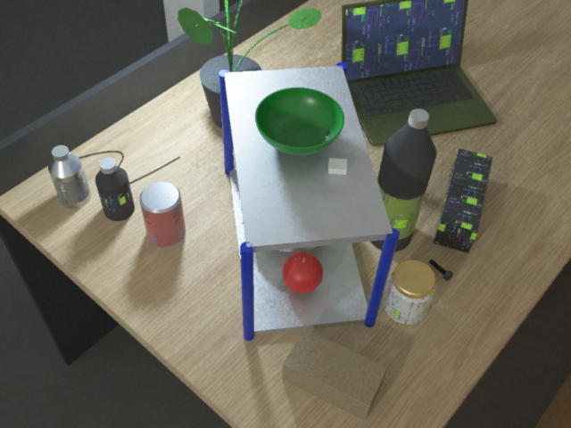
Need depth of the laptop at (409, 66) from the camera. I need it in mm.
1563 mm
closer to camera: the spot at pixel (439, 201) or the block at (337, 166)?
the block at (337, 166)
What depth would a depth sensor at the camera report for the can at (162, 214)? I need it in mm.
1165 mm
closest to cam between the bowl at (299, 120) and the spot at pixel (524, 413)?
the bowl at (299, 120)
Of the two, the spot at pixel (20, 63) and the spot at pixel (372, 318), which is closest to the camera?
the spot at pixel (372, 318)
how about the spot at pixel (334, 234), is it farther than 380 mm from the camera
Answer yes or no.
yes
